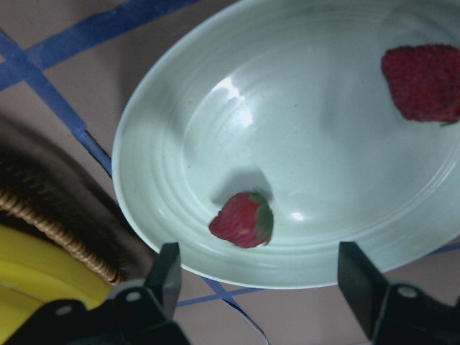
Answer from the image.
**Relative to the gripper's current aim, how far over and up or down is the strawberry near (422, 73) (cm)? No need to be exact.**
Right by 6 cm, up by 8 cm.

